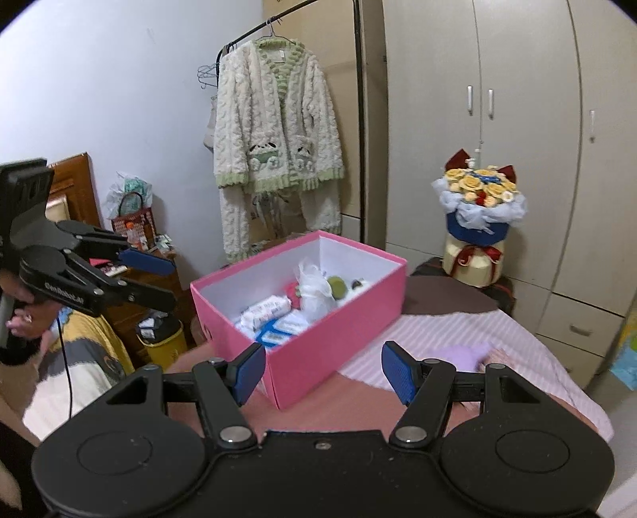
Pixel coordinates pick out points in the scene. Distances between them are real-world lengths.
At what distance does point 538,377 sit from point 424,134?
2.875ft

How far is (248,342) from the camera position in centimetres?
31.6

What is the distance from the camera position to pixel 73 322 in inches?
32.79

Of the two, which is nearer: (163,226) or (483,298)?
(483,298)

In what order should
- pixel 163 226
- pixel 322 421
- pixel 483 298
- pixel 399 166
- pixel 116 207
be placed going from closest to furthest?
1. pixel 322 421
2. pixel 483 298
3. pixel 399 166
4. pixel 116 207
5. pixel 163 226

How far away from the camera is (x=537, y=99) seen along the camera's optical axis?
0.606 m

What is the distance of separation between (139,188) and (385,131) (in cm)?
121.8

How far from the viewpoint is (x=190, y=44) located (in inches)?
43.00

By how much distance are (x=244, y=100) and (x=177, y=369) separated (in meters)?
0.946

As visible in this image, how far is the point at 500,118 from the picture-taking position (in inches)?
28.40

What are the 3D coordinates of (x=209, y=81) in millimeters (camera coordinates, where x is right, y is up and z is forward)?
(-610, 1085, 1265)

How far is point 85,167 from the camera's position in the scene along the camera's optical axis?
1029 mm

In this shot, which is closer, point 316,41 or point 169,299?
point 169,299

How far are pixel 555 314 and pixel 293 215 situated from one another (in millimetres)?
1369

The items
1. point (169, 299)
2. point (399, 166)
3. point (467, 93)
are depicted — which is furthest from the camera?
point (399, 166)

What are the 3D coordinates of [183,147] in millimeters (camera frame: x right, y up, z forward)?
(-749, 724, 1367)

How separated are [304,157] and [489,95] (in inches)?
30.46

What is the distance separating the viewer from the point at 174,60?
109.0cm

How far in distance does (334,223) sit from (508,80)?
1.023 m

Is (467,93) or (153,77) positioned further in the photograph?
(153,77)

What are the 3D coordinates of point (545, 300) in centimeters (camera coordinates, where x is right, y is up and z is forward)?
(81.3, -7.0, 85.3)

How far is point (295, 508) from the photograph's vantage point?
0.125 feet

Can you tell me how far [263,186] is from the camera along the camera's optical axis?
1091 millimetres
